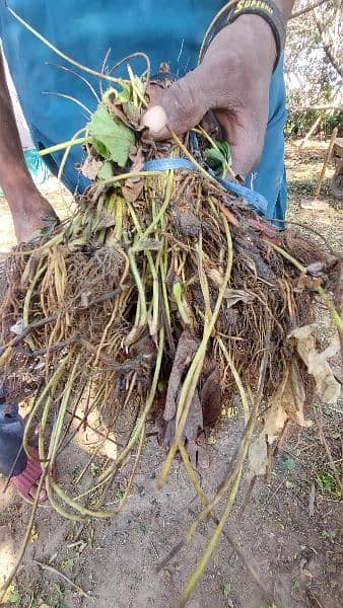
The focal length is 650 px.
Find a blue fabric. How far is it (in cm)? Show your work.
Position in the image: (224, 182)
Opposite edges: (148, 160), (267, 203)
Span in the image = sqrt((267 - 148)**2 + (203 - 160)**2) = 127 px
Actual span ~ 11.0 cm
Distance from the camera = focal length * actual span / span in the image = 650 * 11.0 / 127 = 56.3 cm
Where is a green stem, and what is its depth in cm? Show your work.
Position in the image: (197, 365)
Opposite edges: (160, 484), (225, 219)
Span in the image = sqrt((225 - 160)**2 + (484 - 219)**2) = 273 px
Actual span ~ 20.0 cm
Distance from the camera = focal length * actual span / span in the image = 650 * 20.0 / 273 = 47.6 cm
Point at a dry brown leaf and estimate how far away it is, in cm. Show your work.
Position in the image: (278, 419)
Opposite edges: (251, 475), (298, 373)
Span in the image = sqrt((298 - 251)**2 + (475 - 373)**2) = 112 px
Actual span ~ 9.5 cm
Distance from the camera = focal length * actual span / span in the image = 650 * 9.5 / 112 = 55.1 cm
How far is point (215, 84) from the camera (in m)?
0.597
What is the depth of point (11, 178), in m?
0.819
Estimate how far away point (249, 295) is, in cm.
51.7
